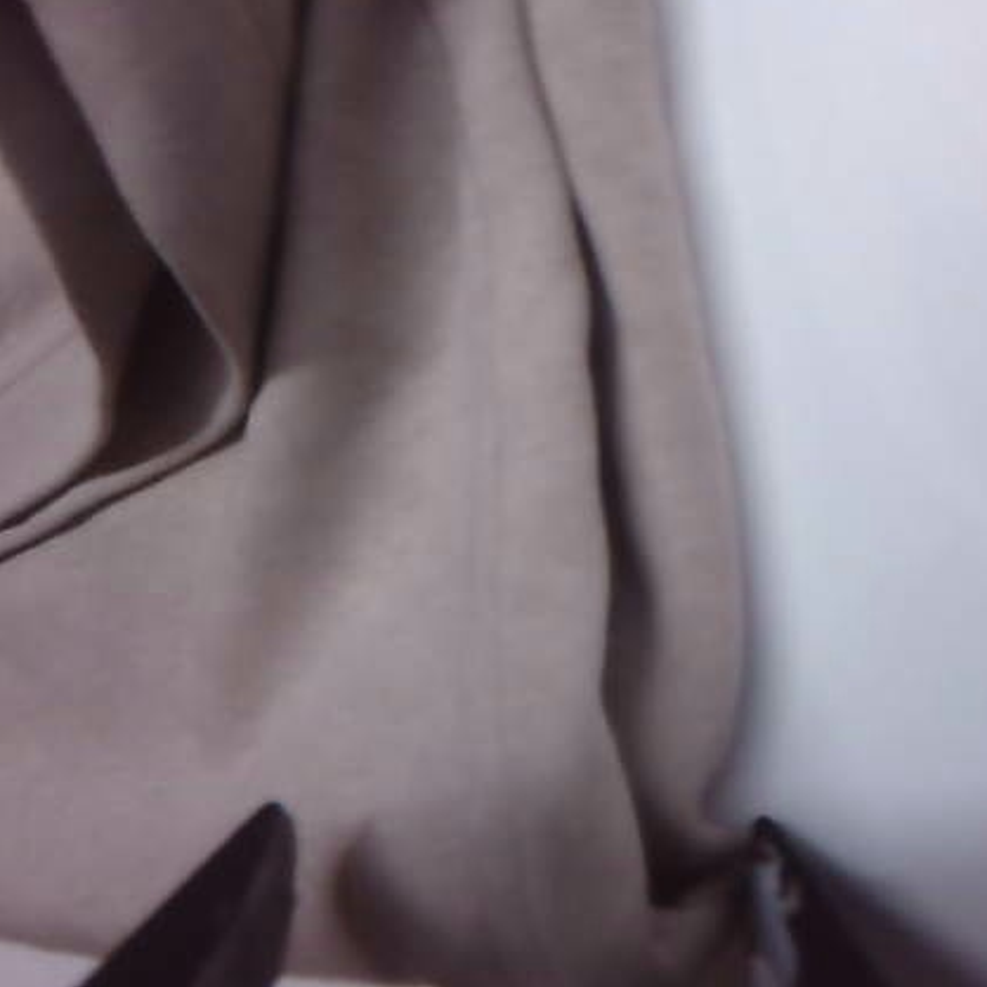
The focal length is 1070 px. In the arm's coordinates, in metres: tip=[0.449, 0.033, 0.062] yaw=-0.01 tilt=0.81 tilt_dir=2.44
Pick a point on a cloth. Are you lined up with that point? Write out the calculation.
Cloth: pixel (289, 459)
Going straight down, the gripper lands at: (651, 771)
Offset right in the picture ≈ -0.053 m
Offset up in the picture ≈ 0.028 m
Picture right, in the arm's axes = (cos(yaw), sin(yaw)) = (cos(-0.01), sin(-0.01)) = (1.000, -0.010)
Picture up, in the arm's axes = (-sin(yaw), cos(yaw)) = (0.010, 1.000)
Move = offset right × picture right + offset up × picture up = -0.053 × (1.000, -0.010) + 0.028 × (0.010, 1.000) = (-0.053, 0.029) m
New position = tip + move = (0.449, 0.033) + (-0.053, 0.029) = (0.396, 0.062) m
Distance to move = √((-0.053)² + 0.029²) = 0.060 m
Lined up (within 0.02 m)? 0.060 ≥ 0.02, so no
